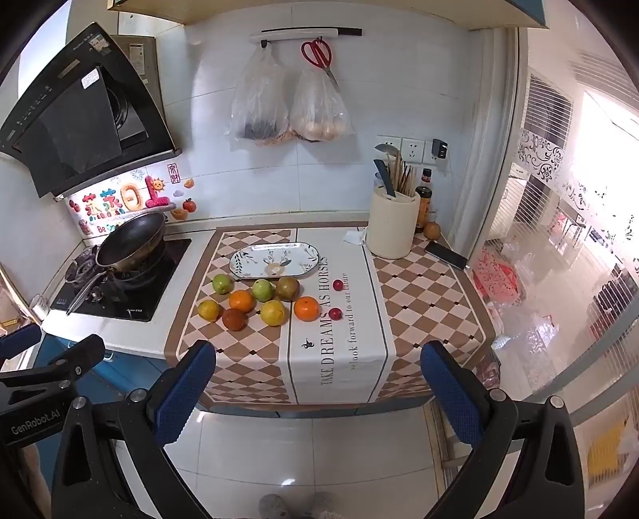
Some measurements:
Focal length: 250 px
If the robot picked up the plate at [275, 260], which horizontal direction would it need to carry it to reach the phone?
=> right
Horizontally in the photo, is the path from the orange at [306, 308] to the phone to the right or to the left?
=> right
